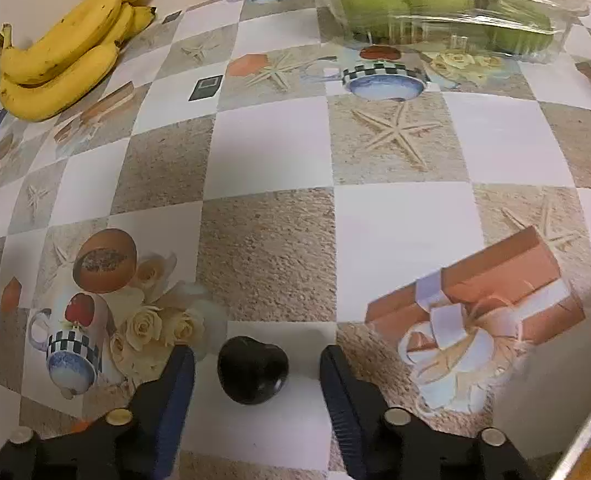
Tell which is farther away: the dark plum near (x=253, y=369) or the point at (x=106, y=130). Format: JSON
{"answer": "point at (x=106, y=130)"}

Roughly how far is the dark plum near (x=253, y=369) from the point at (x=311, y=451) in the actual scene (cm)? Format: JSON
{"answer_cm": 4.2}

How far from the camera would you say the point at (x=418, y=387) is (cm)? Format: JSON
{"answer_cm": 11.4}

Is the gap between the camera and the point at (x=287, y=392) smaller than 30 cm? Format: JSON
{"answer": true}

